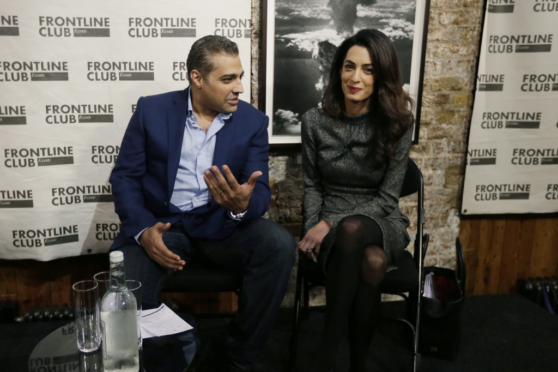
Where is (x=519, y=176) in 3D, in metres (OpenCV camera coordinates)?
(1.55, -0.06, 3.05)

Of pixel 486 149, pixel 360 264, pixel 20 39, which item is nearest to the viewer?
pixel 360 264

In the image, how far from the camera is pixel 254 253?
2188 millimetres

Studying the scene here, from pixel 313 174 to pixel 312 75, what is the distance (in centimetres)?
63

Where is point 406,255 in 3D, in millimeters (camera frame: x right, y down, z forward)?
(650, 352, 2422)

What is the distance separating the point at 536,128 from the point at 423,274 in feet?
4.28

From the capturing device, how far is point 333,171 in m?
2.41

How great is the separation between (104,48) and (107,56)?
41 millimetres

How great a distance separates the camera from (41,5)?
95.3 inches

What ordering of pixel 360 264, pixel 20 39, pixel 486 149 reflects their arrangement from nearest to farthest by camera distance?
pixel 360 264 < pixel 20 39 < pixel 486 149

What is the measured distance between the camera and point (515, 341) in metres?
2.69

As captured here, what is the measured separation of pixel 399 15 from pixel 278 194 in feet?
4.15

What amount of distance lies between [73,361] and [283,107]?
5.72 ft

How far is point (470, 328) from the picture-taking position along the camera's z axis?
9.28 feet

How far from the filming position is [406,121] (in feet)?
7.61

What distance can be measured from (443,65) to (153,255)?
2.01 meters

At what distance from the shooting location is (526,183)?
121 inches

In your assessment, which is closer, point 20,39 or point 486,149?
point 20,39

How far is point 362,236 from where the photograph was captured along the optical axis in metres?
2.08

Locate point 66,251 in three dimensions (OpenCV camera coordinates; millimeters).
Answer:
(-1212, 372, 2705)

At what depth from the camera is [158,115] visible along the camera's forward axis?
2277 mm

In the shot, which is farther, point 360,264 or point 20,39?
point 20,39

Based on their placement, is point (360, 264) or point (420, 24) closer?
point (360, 264)
